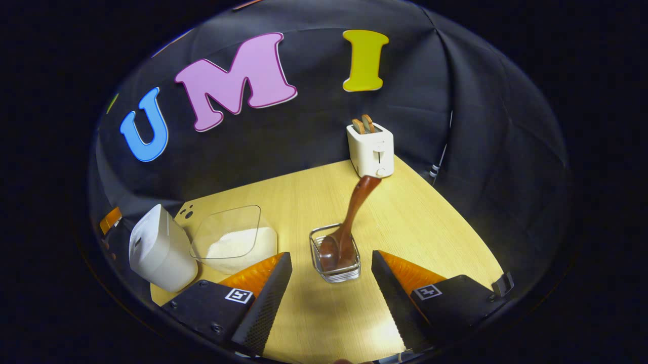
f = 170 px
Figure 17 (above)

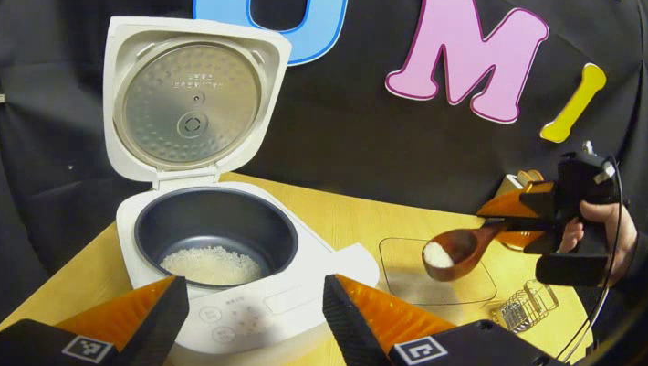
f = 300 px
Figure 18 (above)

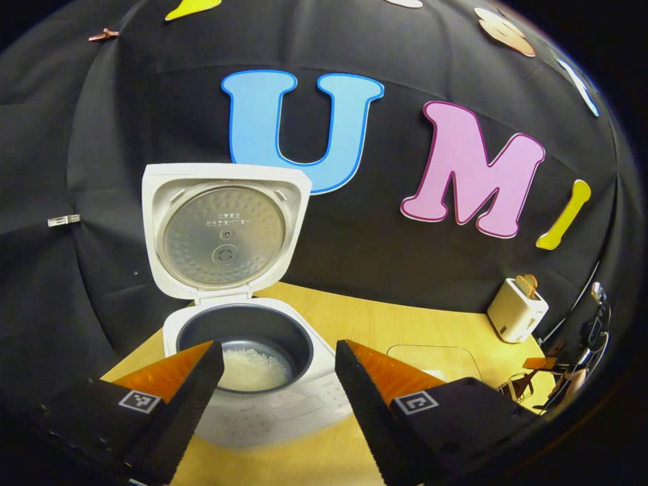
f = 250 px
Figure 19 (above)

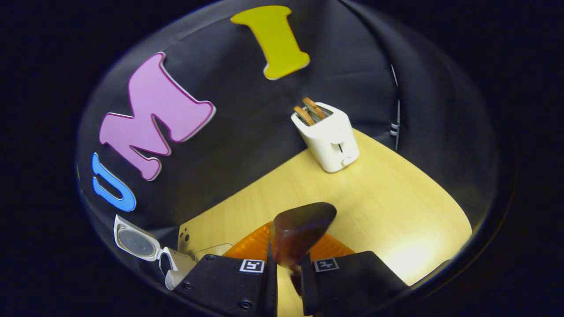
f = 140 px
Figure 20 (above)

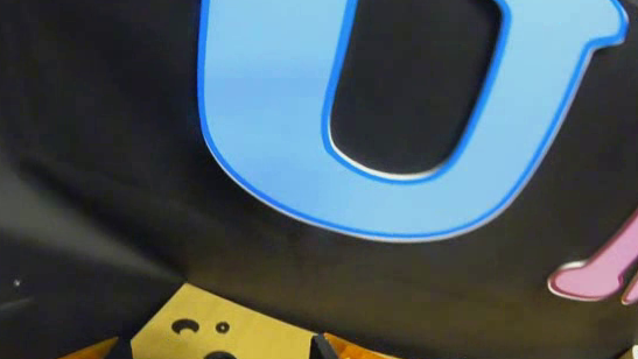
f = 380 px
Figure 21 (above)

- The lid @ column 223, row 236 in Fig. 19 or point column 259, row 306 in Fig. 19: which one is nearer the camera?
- the lid @ column 223, row 236 in Fig. 19
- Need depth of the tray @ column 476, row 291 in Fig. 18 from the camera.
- approximately 20.2 in
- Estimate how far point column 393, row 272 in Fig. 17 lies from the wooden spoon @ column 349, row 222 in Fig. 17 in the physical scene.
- approximately 6.0 in
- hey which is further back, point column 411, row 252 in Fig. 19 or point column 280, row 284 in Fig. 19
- point column 280, row 284 in Fig. 19
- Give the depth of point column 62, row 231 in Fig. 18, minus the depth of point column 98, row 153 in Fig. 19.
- 6.5 in
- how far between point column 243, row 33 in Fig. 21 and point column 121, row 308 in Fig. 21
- approximately 23.7 in
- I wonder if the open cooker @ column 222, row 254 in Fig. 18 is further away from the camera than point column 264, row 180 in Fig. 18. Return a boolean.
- false
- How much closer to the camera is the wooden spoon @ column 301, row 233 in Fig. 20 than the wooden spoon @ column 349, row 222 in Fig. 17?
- 7.3 in
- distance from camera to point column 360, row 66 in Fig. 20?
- approximately 12.4 in
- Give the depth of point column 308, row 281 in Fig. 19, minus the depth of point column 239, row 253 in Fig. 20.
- 24.8 in
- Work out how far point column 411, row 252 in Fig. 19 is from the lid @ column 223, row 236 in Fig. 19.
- approximately 17.7 in
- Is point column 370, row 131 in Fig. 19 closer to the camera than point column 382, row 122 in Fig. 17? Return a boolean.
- true
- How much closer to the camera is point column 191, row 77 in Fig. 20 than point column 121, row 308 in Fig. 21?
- 14.7 in
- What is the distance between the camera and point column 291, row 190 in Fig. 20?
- approximately 17.3 in
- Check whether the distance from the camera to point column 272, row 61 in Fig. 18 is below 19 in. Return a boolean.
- true
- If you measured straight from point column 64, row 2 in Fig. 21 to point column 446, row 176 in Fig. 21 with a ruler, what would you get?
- approximately 16.0 in
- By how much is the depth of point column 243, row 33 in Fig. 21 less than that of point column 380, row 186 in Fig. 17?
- 8.5 in
